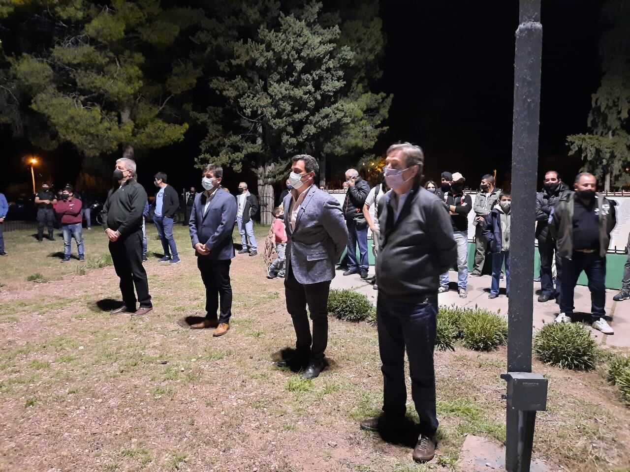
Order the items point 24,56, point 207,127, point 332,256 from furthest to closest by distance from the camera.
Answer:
point 207,127 → point 24,56 → point 332,256

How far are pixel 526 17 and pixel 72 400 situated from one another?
4.69 m

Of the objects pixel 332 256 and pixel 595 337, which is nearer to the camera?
pixel 332 256

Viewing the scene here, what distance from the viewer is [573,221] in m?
5.73

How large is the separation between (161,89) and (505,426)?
2212 cm

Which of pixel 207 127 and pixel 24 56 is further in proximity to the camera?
pixel 207 127

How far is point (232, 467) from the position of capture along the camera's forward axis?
3.26 meters

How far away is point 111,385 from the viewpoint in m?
4.62

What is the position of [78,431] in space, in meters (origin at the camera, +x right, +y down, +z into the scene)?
(-1.92, 1.59, 3.78)

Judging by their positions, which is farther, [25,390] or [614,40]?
[614,40]

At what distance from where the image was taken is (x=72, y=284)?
30.6 ft

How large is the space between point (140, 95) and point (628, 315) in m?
20.6

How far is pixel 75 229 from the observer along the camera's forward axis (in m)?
11.5

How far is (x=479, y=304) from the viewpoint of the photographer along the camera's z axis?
285 inches

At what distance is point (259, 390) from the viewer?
4.44m

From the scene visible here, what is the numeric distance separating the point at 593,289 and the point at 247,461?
482 cm

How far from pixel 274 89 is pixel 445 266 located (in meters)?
18.3

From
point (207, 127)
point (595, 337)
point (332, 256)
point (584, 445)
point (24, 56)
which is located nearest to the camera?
point (584, 445)

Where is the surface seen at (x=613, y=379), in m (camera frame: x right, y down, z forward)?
(2.85, 1.38, 4.47)

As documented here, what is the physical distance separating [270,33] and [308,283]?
18.4 metres

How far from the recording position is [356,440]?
356 cm

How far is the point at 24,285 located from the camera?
9.24m

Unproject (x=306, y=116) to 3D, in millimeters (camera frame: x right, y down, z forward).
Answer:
(-377, -5540, 21656)
